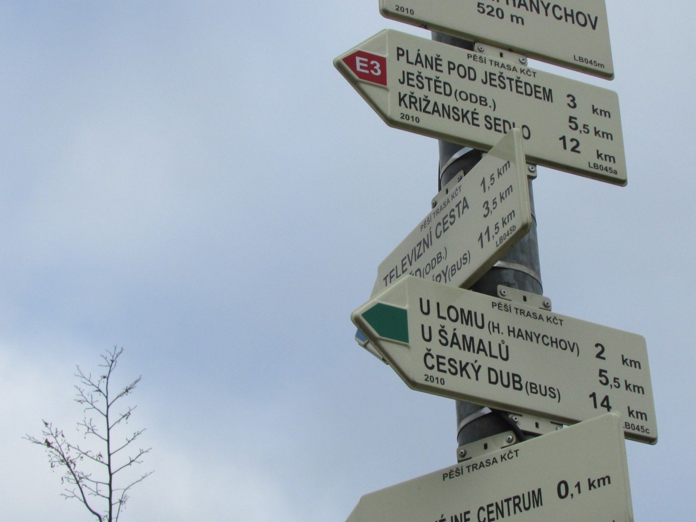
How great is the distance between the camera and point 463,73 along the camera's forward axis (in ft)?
13.5

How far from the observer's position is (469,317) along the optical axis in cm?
359

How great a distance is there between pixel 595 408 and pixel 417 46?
139 centimetres

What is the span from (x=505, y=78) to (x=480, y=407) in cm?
122

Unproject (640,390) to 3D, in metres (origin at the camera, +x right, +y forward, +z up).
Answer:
(0.98, 3.92, -0.43)

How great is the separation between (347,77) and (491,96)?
513 millimetres

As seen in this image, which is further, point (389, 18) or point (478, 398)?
point (389, 18)

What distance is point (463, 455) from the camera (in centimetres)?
363

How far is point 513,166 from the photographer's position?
360 centimetres

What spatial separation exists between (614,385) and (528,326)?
0.39 metres

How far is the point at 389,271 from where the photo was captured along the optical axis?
4.41m

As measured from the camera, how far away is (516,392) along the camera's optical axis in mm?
3575

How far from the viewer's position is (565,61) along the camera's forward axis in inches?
173

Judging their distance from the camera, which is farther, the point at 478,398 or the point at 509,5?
the point at 509,5

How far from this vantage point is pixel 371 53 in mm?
4073

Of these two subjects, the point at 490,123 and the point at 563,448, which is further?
the point at 490,123

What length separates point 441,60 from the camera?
4.12 metres

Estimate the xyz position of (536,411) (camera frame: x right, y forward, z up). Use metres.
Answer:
(0.57, 3.59, -0.46)

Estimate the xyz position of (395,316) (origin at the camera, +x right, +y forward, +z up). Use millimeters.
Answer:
(138, 3459, -163)

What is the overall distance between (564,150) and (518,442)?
1133 mm

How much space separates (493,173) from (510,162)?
0.32 ft
